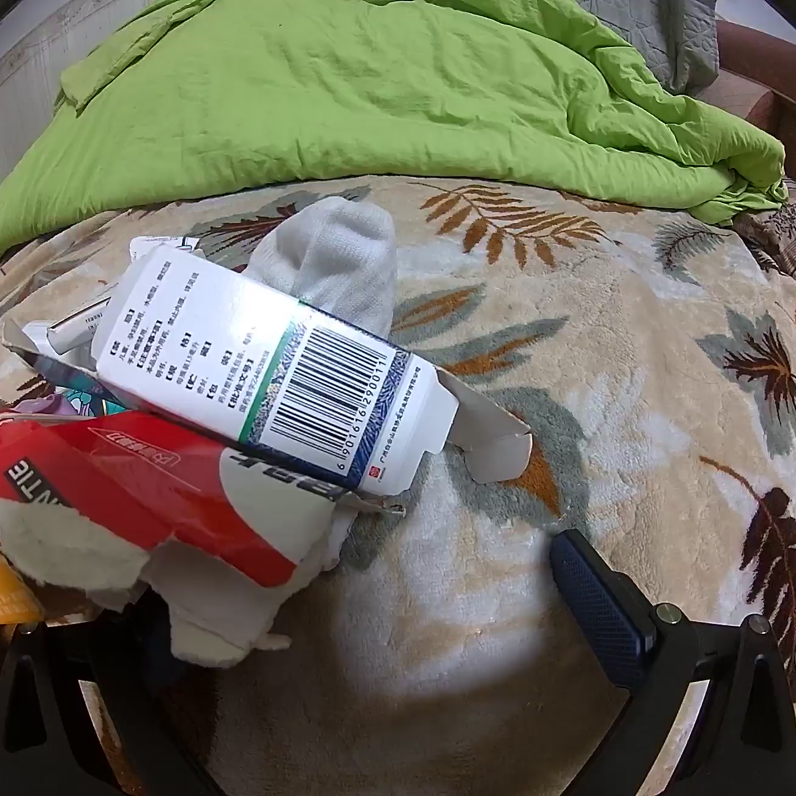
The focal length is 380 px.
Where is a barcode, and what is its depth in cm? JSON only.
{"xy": [334, 382], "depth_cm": 8.3}
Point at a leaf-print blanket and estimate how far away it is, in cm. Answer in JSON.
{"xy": [711, 440], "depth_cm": 12.2}
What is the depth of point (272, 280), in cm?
11.7
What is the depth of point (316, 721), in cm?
7.3
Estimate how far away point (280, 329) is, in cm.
8.0
